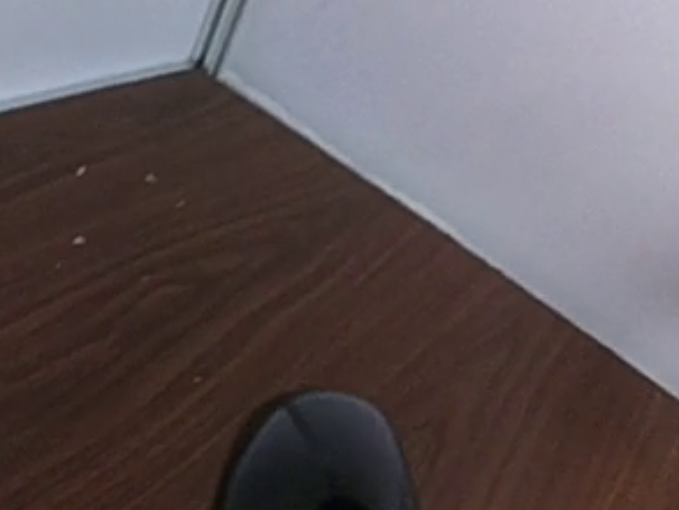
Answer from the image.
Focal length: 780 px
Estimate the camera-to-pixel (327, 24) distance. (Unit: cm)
80.3 cm

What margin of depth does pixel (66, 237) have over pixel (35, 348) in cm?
9.0 cm

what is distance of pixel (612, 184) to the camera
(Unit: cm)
71.5 cm

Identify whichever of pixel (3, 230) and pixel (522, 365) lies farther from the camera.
Pixel (522, 365)

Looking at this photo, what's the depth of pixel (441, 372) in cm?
56.7 cm

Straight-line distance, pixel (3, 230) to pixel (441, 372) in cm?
32.6 cm

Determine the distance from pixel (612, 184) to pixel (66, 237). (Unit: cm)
49.6 cm

